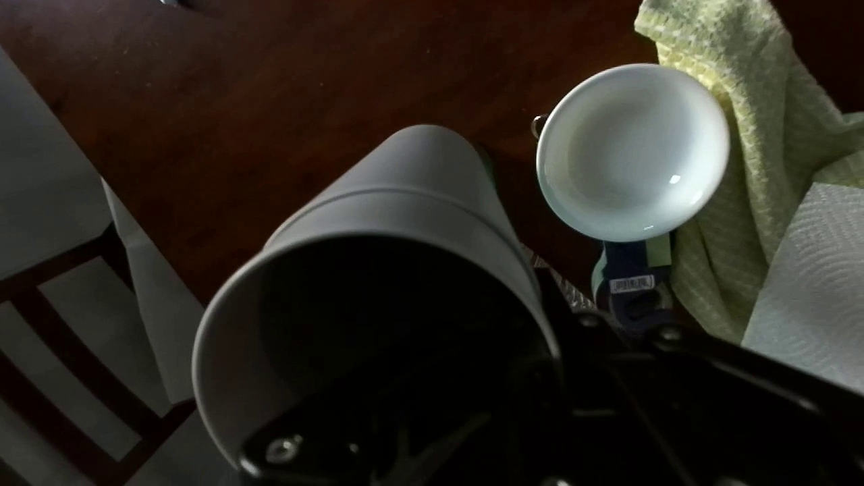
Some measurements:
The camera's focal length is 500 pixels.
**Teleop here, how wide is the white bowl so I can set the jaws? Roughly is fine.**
0.13 metres.

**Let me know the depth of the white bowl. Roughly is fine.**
0.39 metres.

